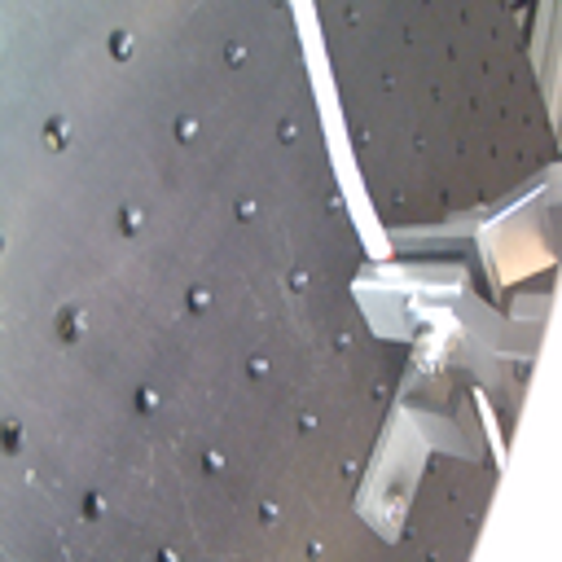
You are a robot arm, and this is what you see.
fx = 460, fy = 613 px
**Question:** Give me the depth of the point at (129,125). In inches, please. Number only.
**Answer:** 4.4

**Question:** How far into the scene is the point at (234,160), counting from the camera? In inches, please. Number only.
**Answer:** 5.1

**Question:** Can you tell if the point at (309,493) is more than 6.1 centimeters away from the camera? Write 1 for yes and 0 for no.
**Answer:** 1

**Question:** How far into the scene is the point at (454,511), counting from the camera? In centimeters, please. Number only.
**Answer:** 20.3

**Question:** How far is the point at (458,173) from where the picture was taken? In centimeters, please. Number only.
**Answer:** 20.2

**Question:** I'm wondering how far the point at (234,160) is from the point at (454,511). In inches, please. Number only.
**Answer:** 6.5

